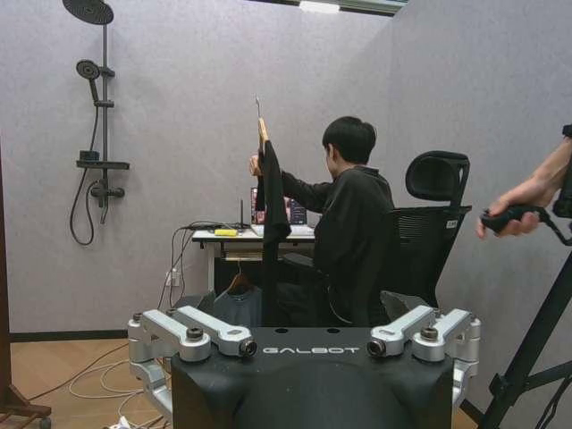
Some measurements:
(1) Give the depth of the spot at pixel (168, 264) relative to the camera. Measure in meters. Round it.
Solution: 2.3 meters
(2) farther from camera: the spot at pixel (458, 183) or the spot at pixel (248, 93)?
Solution: The spot at pixel (248, 93)
(3) How far is the spot at pixel (248, 93) from the spot at pixel (458, 183) in meters? Round it.
Solution: 1.6 meters
(4) The spot at pixel (216, 139) — depth in meters? Round it.
Solution: 2.3 meters
(5) Looking at this photo, what's the depth of the spot at pixel (354, 13) in meters? Round it.
Solution: 2.1 meters
(6) Measured from the camera, is the spot at pixel (518, 23) farther than the spot at pixel (20, 29)? (Y/N)
Solution: N
(7) What's the distance between the spot at pixel (216, 139) and the spot at pixel (168, 264) in meters? Round it.
Solution: 0.9 meters
